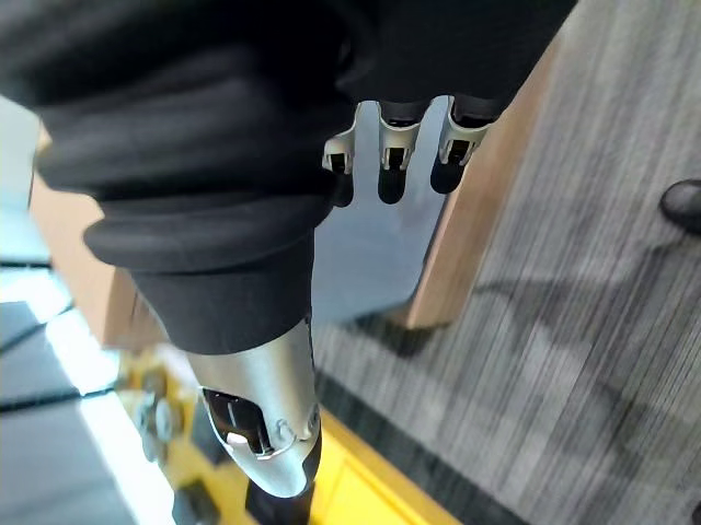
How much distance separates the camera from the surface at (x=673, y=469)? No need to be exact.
45cm.
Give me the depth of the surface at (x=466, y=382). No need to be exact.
62cm.
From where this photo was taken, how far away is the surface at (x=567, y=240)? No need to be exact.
53cm.
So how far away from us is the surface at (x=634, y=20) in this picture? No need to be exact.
48cm.
